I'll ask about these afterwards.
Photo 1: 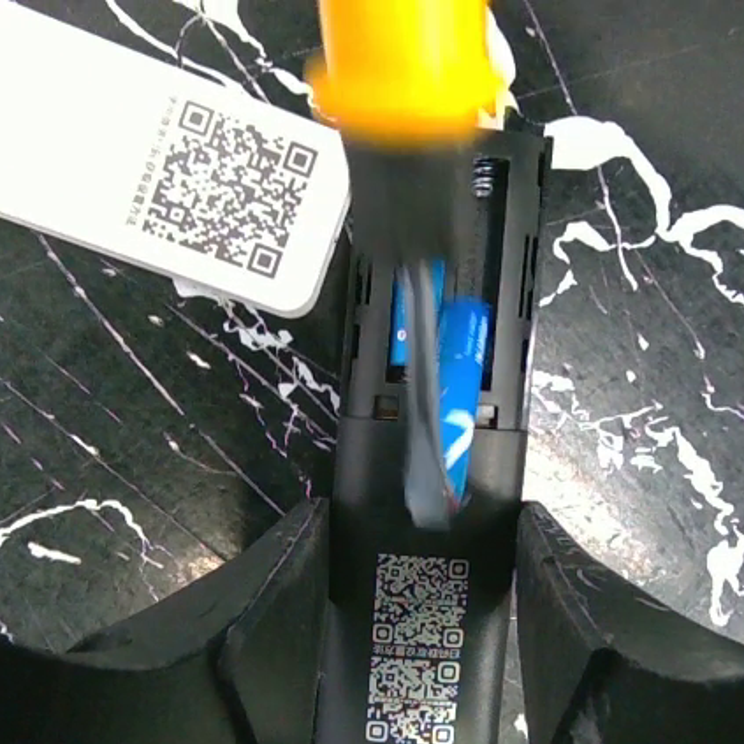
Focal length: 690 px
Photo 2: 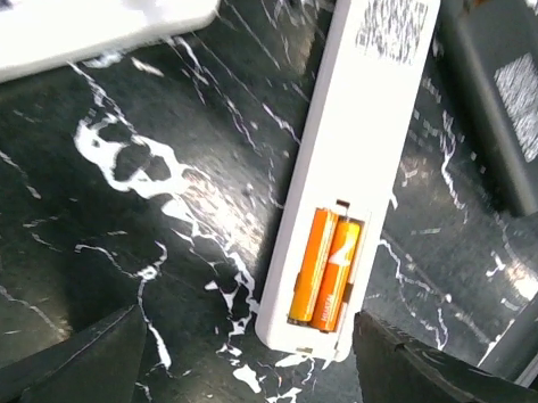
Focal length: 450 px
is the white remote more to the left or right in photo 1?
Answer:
Left
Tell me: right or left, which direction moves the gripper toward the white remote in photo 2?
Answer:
Right
